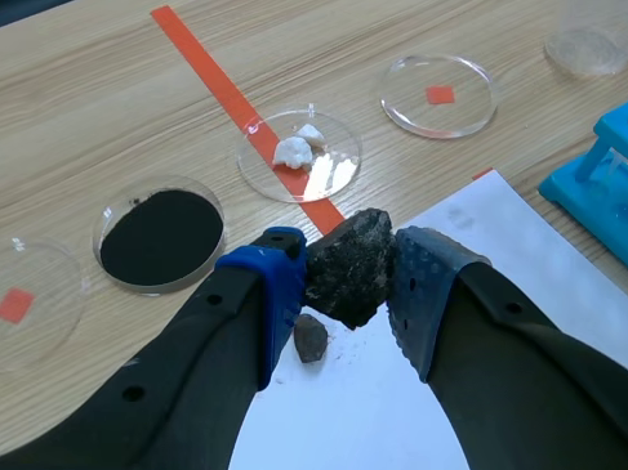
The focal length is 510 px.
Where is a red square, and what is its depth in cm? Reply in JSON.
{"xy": [9, 304], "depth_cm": 31.3}
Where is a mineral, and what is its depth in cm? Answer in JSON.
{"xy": [351, 260], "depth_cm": 13.7}
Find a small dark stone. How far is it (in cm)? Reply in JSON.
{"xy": [311, 338], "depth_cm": 27.8}
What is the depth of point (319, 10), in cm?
46.0
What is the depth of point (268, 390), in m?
0.280
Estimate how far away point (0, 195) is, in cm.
36.0
